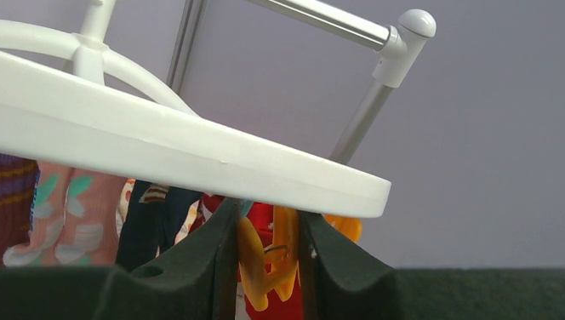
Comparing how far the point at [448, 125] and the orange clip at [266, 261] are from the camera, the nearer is the orange clip at [266, 261].
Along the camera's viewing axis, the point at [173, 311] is 4.9 cm out.
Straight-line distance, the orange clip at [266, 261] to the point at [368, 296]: 9.2 cm.
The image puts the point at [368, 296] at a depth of 4.4 cm.
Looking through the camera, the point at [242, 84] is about 75.6 cm away.
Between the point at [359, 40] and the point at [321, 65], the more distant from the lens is the point at [321, 65].
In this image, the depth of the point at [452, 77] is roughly 55.1 cm.
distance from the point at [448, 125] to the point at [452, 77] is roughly 7.3 cm
